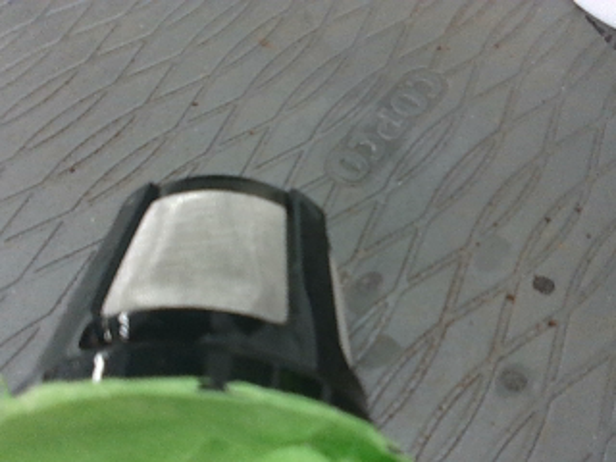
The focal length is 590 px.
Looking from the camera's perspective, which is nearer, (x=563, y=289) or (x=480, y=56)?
(x=563, y=289)

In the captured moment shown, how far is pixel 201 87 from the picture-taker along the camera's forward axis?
13.3 centimetres

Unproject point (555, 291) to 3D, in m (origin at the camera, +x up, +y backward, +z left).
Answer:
(-0.011, -0.106, -0.042)

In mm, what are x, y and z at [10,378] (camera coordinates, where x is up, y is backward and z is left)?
(-25, -101, 52)

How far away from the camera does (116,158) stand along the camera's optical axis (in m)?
0.12

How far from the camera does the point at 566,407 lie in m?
0.10

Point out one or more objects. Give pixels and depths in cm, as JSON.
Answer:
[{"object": "green-topped pod", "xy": [222, 308], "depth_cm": 6.4}]

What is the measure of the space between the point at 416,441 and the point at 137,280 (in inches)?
2.06

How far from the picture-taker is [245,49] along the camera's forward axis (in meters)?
0.14

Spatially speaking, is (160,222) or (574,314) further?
(574,314)

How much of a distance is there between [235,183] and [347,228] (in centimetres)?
3.8

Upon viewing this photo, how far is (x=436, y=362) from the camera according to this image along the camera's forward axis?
100mm

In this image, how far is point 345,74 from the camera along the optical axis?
0.13 meters

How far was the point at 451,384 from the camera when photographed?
9.8cm

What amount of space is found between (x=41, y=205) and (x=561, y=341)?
10.1 centimetres

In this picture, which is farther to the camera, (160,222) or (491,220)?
(491,220)

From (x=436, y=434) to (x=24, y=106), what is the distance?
0.358 feet

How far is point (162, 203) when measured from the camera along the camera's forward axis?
79mm
